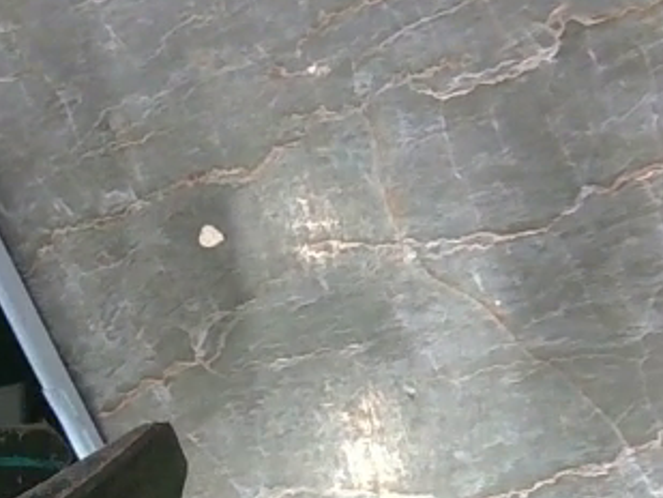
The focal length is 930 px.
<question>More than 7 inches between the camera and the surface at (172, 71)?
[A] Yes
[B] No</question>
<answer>A</answer>
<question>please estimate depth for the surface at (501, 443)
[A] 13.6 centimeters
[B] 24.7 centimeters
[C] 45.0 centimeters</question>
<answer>B</answer>
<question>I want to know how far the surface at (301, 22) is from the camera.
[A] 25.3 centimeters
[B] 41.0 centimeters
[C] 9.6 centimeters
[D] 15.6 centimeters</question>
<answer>A</answer>
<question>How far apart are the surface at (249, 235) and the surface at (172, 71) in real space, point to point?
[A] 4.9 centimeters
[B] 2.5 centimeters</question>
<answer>A</answer>
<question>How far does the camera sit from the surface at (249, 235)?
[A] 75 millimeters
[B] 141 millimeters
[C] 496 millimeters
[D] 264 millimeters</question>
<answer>D</answer>
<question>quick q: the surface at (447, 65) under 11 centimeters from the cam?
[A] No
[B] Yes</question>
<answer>A</answer>
